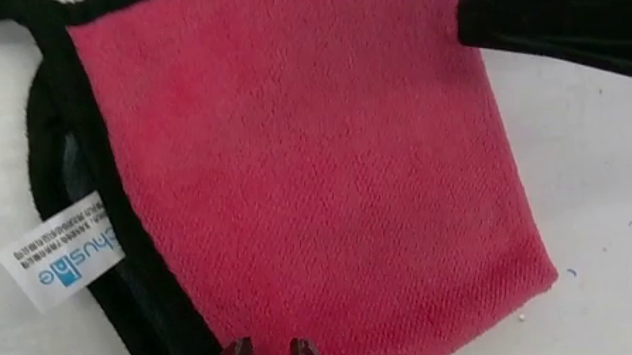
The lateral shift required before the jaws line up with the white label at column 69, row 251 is 5.9cm left.
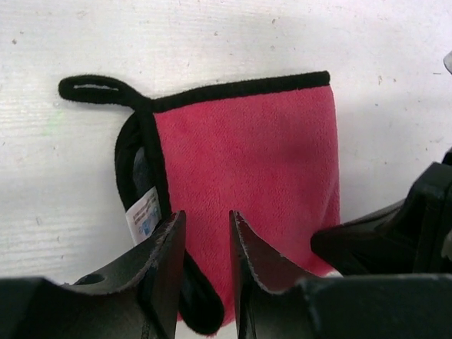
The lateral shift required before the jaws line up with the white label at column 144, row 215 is 3.6cm left.
